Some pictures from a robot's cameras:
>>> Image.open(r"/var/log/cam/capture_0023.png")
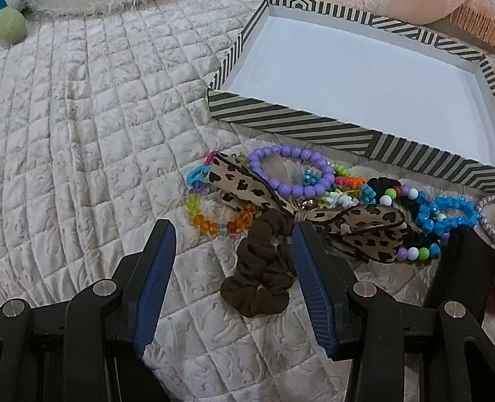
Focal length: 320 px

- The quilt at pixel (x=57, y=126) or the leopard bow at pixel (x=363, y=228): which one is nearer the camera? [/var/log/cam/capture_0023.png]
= leopard bow
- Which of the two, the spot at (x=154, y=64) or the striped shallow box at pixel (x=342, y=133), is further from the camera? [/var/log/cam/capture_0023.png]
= spot at (x=154, y=64)
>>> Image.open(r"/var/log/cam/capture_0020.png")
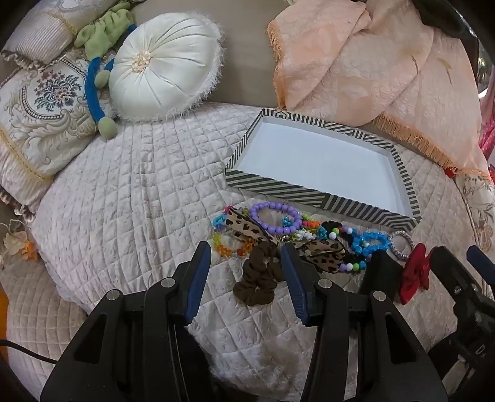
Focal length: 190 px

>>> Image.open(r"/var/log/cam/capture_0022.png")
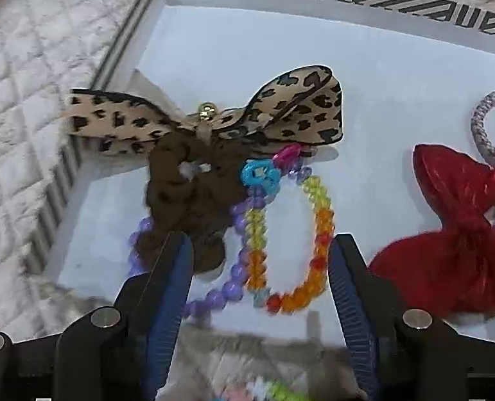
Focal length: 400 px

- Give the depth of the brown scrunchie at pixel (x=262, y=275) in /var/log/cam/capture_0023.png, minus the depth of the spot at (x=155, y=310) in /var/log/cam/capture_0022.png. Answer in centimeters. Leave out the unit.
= 10.8
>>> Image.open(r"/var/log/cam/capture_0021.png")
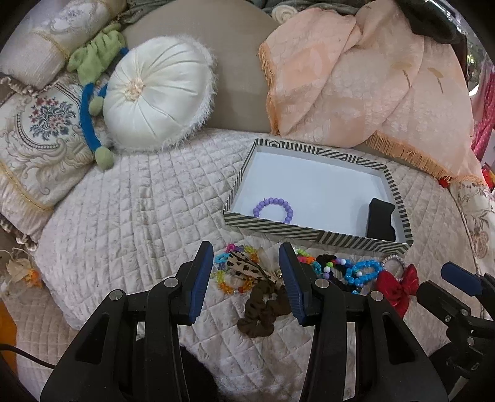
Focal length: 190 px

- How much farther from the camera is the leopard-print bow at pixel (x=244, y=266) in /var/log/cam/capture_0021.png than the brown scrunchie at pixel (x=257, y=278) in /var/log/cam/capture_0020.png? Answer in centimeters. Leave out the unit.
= 4.9
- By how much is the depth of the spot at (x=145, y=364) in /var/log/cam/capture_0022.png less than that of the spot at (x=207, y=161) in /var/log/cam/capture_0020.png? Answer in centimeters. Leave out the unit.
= 27.0
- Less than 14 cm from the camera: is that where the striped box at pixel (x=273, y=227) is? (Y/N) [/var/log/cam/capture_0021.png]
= N
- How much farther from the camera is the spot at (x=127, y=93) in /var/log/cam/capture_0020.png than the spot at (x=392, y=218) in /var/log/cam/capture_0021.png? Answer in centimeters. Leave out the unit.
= 9.7
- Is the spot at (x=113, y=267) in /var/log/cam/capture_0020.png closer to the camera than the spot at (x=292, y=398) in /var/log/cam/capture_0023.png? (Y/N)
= N
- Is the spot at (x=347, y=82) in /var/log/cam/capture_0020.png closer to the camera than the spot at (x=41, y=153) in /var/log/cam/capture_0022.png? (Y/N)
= N
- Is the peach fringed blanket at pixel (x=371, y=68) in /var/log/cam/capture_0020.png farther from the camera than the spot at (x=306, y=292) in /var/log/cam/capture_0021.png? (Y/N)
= Y
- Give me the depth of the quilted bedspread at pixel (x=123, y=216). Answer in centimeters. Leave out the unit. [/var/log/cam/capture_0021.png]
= 32.2
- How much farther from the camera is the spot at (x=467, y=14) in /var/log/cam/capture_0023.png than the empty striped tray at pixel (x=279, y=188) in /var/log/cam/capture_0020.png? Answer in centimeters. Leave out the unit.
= 9.4
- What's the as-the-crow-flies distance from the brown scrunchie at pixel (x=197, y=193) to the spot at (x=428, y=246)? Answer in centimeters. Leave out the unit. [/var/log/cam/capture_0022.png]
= 11.5
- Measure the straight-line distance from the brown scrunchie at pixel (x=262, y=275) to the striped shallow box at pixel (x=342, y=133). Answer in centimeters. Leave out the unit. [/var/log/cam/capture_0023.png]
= 13.5
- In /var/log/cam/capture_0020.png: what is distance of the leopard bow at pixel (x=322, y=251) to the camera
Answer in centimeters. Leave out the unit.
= 18.2
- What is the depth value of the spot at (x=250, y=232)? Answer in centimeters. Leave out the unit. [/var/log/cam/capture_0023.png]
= 20.5
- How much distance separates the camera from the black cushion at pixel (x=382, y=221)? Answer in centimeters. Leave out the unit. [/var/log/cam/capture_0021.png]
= 25.9
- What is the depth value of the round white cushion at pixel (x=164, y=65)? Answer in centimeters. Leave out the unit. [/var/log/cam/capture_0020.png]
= 36.5
